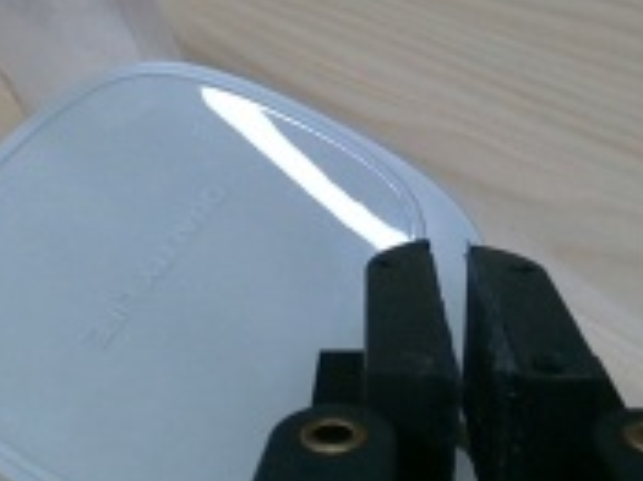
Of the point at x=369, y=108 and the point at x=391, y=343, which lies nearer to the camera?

The point at x=391, y=343.

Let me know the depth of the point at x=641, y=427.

~2.8 inches.

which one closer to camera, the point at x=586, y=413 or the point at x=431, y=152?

The point at x=586, y=413.

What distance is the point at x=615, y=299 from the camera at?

~9.5 inches.

